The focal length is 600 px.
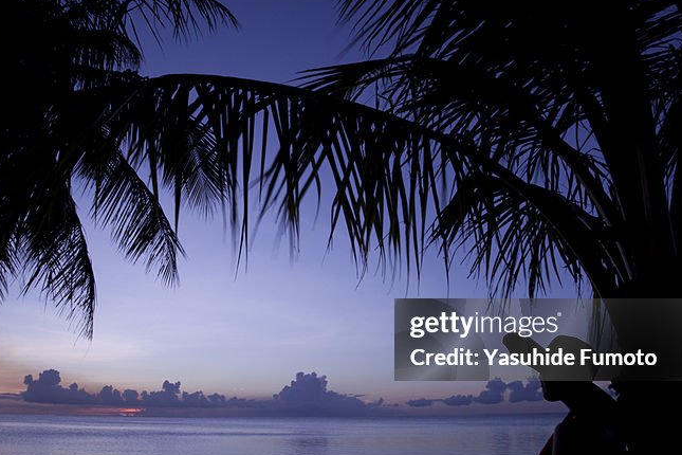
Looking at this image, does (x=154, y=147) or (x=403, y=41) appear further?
(x=403, y=41)

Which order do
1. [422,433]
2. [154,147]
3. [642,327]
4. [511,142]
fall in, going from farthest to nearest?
[422,433] → [511,142] → [642,327] → [154,147]

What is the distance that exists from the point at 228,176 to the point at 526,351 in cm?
165

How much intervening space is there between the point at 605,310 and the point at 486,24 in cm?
146

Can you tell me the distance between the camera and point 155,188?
2.04 metres

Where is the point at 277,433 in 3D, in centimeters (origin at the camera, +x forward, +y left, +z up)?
(6042, 650, -2077)

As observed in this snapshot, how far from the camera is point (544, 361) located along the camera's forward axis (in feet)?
9.44

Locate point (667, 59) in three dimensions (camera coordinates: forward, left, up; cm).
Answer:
(378, -196, 101)

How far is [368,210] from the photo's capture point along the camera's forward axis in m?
2.47

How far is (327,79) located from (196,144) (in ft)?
2.83

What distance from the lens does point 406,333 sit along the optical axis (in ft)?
12.1

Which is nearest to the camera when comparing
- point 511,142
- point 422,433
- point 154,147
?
point 154,147

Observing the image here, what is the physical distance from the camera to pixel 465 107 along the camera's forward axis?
3.45 meters

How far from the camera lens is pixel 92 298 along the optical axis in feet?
26.3

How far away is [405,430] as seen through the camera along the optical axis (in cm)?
6726

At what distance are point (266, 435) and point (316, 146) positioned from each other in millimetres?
56839

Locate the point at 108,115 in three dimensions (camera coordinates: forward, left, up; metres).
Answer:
(2.14, 0.86, 0.41)

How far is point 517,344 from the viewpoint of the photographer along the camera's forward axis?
295 centimetres

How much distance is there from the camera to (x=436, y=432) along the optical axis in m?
56.9

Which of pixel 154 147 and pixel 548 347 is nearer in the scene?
pixel 154 147

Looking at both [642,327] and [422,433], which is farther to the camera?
[422,433]

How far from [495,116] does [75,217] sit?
5948mm

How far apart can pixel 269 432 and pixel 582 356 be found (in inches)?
2567
